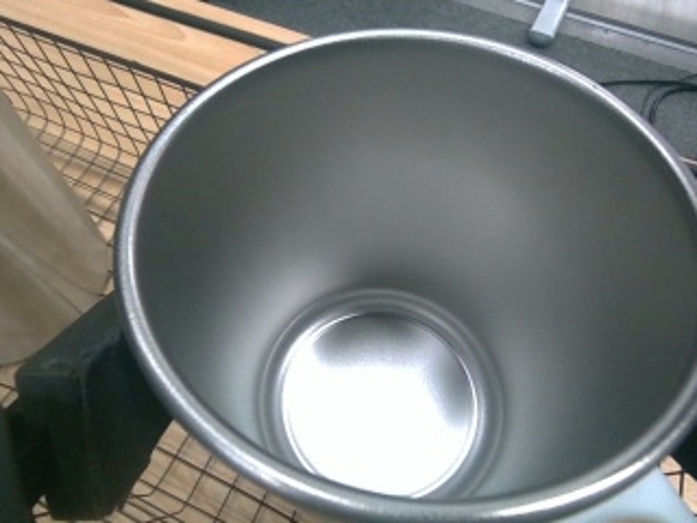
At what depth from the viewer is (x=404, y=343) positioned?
0.425 feet

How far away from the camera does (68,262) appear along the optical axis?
0.200m

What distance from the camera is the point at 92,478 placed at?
0.063 metres

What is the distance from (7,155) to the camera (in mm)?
160

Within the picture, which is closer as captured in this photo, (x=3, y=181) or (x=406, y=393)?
(x=406, y=393)

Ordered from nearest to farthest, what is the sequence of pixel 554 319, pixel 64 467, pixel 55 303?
pixel 64 467 → pixel 554 319 → pixel 55 303

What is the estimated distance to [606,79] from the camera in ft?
4.395

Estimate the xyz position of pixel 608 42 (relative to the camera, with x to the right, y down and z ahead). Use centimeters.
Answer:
(80.0, -67.2, 142.8)

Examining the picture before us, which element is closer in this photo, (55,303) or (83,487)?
(83,487)

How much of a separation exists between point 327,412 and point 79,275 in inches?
5.92

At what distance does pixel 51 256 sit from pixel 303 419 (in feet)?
0.452

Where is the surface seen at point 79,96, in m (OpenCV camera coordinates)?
(-0.168, -0.103, 0.296)

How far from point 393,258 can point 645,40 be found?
166.5 centimetres

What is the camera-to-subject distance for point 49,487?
0.064m

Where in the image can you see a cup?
[408, 219]

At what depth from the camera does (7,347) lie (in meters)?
0.196

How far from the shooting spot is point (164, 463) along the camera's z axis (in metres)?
0.191

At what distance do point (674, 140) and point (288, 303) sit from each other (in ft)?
4.701
